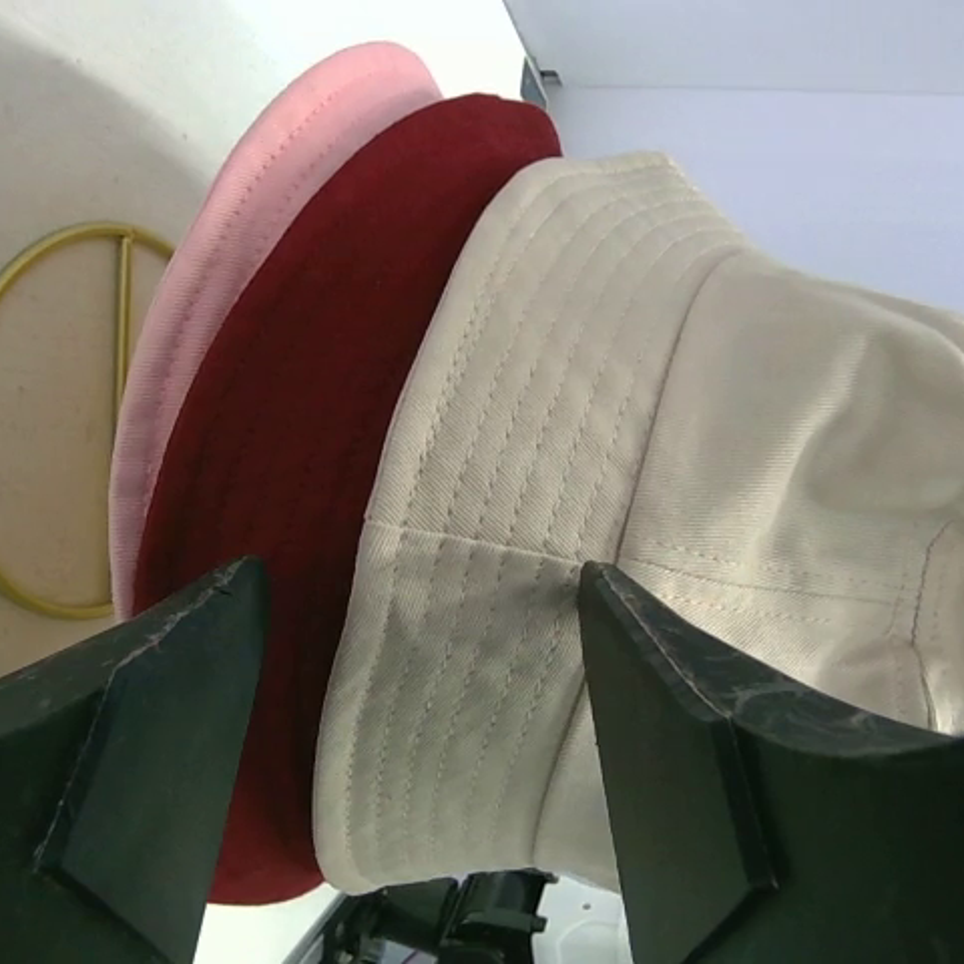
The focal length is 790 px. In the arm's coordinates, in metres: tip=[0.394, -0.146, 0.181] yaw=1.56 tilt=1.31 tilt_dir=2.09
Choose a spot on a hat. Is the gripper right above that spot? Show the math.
Hat: pixel (364, 89)
Spot straight below the gripper: (420, 578)
Offset right in the image ≈ 0.059 m, ignoring height (the point only appears left of the landing spot because of the viewpoint)
Offset up in the image ≈ 0.090 m
Image right, in the arm's axes = (cos(yaw), sin(yaw)) = (cos(1.56), sin(1.56)) = (0.011, 1.000)
Image up, in the arm's axes = (-sin(yaw), cos(yaw)) = (-1.000, 0.011)
Move = offset right × image right + offset up × image up = 0.059 × (0.011, 1.000) + 0.090 × (-1.000, 0.011) = (-0.089, 0.060) m
Goal = tip + move = (0.394, -0.146) + (-0.089, 0.060) = (0.305, -0.086) m
Distance to move = √((-0.089)² + 0.060²) = 0.107 m
Lined up (within 0.02 m)? 0.107 ≥ 0.02, so no
